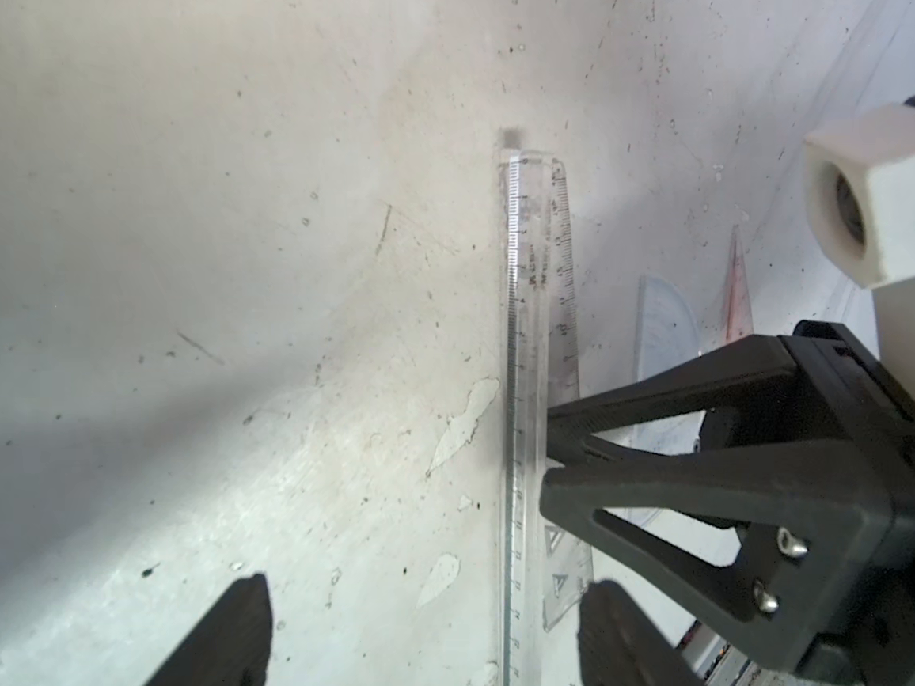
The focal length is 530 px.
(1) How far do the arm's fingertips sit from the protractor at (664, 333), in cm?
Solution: 18.1 cm
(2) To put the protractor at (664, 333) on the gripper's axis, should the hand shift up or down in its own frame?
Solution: down
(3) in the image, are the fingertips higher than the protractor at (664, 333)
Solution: no
